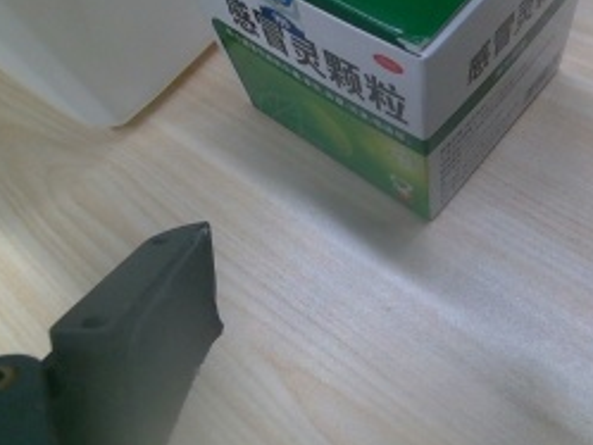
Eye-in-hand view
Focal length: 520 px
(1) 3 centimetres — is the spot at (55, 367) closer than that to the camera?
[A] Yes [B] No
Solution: B
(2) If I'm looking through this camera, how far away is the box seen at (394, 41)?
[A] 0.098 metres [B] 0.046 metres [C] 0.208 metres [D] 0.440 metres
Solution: A
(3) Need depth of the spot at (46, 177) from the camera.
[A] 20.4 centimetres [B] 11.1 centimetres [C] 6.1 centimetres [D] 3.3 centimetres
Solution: A
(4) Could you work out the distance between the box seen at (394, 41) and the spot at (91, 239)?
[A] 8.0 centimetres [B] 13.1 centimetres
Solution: B
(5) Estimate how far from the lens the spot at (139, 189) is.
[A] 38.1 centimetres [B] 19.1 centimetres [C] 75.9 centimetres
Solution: B
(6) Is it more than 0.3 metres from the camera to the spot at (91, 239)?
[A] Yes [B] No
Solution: B
